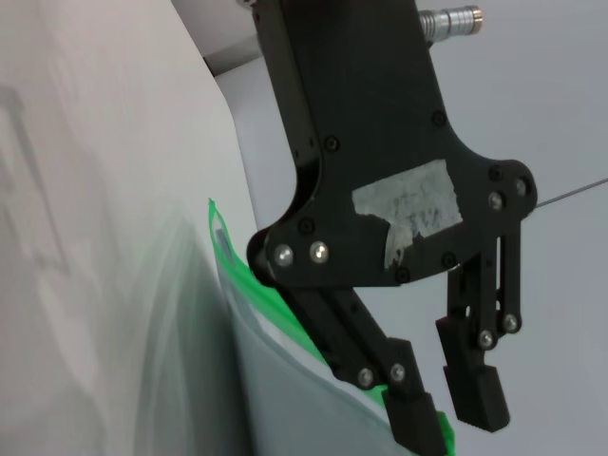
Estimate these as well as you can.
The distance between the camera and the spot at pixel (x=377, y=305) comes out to 574 mm.
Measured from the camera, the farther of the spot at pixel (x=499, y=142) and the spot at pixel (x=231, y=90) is the spot at pixel (x=231, y=90).
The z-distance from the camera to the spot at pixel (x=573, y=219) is 540 mm.
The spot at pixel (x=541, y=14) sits 657 mm from the camera.
